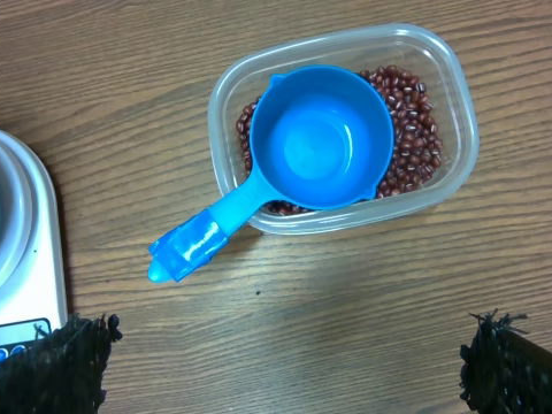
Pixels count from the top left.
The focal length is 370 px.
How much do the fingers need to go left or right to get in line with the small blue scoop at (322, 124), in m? right: 0.020
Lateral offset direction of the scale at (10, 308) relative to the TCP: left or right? left
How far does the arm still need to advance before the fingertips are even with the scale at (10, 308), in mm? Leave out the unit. 146
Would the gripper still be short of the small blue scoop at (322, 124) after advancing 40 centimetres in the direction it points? nope
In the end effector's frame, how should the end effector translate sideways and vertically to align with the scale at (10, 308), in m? left: 0.212, down: 0.114
